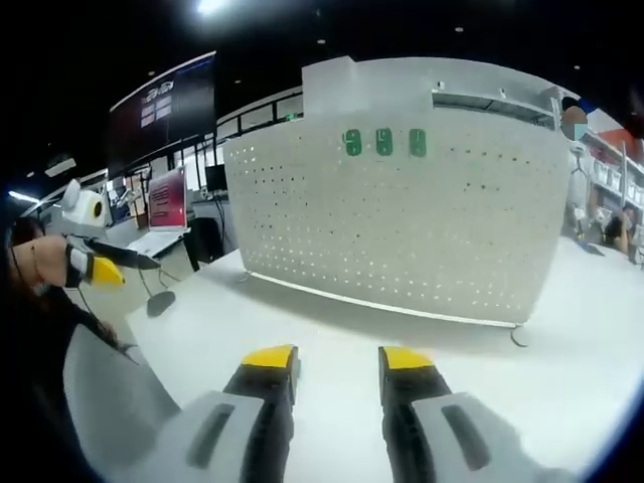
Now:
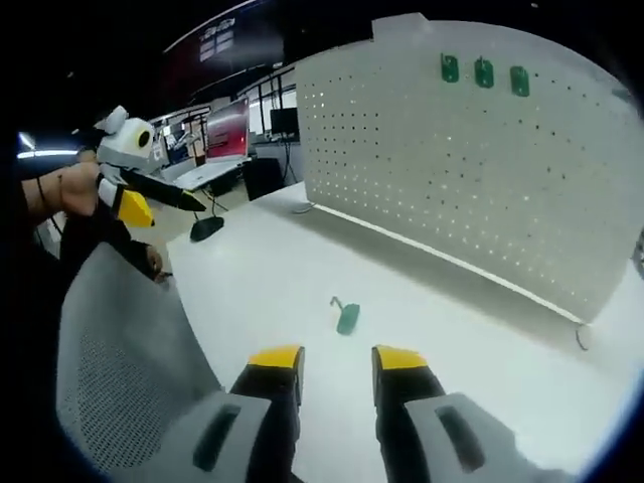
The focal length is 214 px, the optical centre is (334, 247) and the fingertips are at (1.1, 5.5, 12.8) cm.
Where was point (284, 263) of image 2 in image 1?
[234, 331]
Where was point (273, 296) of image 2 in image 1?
[231, 361]
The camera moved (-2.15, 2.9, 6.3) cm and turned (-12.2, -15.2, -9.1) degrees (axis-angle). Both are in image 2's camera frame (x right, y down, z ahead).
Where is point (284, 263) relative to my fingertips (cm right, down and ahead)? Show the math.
In image 1: (234, 331)
Lens distortion: too large to triangulate
Estimated depth ~ 36.1 cm
Right of the camera ~ -8.7 cm
Down from the camera ~ 2.7 cm
From the fingertips = (right, down, depth) - fingertips = (-8.7, 2.7, 36.1) - (1.1, 5.5, 12.8) = (-9.8, -2.8, 23.3) cm
Would the fingertips close on that exact spot? no
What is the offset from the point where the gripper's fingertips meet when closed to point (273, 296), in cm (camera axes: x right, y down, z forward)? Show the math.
In image 1: (231, 361)
Lens distortion: too large to triangulate
Estimated depth ~ 29.7 cm
Right of the camera ~ -8.9 cm
Down from the camera ~ 7.1 cm
From the fingertips = (right, down, depth) - fingertips = (-8.9, 7.1, 29.7) - (1.1, 5.5, 12.8) = (-10.0, 1.6, 16.9) cm
Would the fingertips close on that exact spot? no
